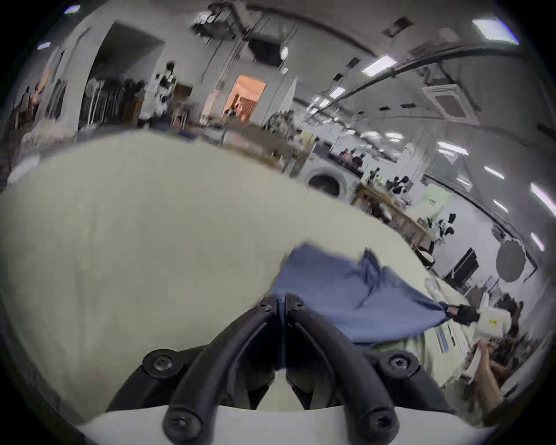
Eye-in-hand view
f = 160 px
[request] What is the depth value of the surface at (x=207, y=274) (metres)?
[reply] That's 0.230 metres.
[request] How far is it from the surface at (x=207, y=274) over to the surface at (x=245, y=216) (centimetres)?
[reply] Close to 20.2 centimetres.
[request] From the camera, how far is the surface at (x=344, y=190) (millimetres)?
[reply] Approximately 1567 millimetres.
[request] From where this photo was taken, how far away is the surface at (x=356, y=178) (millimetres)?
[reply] Depth: 1485 millimetres.
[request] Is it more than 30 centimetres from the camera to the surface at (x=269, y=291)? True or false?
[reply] False
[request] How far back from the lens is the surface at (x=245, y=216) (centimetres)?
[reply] Around 40.6 centimetres.
